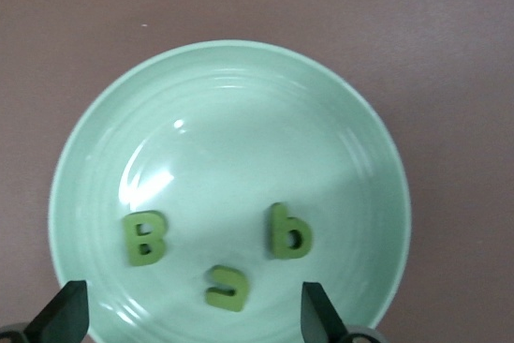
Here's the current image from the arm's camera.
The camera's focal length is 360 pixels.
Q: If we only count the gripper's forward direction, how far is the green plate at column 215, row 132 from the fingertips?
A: 6.3cm.
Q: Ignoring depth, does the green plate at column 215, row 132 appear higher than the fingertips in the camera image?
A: Yes.
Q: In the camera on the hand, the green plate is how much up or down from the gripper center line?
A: Up: 7.7cm.
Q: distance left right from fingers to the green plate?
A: Right: 0.9cm.
